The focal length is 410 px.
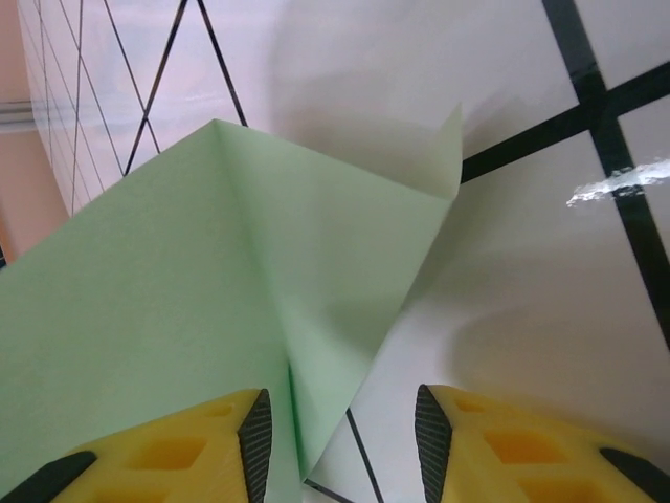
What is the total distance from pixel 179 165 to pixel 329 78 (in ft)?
0.15

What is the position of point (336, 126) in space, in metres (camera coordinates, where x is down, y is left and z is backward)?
(-0.033, 0.000, -0.105)

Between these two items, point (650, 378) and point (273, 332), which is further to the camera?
point (273, 332)

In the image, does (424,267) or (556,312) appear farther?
(424,267)

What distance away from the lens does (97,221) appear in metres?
0.10

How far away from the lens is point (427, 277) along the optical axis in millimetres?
95

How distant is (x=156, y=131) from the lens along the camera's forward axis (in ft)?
0.71

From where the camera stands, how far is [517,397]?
0.09 m

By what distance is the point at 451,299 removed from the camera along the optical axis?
9.1 centimetres

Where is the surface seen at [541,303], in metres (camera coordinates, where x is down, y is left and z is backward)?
(0.009, -0.038, -0.075)

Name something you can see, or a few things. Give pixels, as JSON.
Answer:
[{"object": "paper", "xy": [209, 262]}]

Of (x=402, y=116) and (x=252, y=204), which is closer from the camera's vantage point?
(x=402, y=116)

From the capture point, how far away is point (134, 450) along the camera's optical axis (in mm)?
65

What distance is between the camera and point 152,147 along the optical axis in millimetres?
229

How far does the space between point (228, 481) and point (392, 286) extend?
0.186 feet

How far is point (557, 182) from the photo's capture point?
6.7cm

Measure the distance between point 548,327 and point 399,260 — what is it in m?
0.04

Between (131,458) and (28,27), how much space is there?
0.59m
